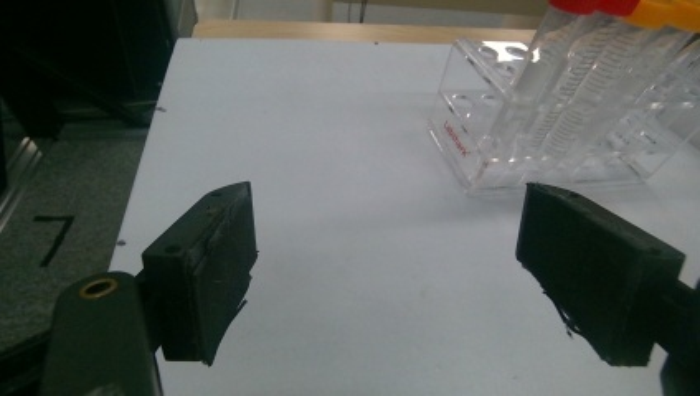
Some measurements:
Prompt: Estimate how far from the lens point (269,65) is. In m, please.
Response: 0.332 meters.

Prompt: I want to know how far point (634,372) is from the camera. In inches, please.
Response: 6.7 inches.

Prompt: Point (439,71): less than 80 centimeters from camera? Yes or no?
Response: Yes.

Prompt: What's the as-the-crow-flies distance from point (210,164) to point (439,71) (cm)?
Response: 24.5 centimeters.

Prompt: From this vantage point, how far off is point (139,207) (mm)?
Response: 205 millimeters.

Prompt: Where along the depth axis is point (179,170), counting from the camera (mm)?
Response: 228 millimeters.

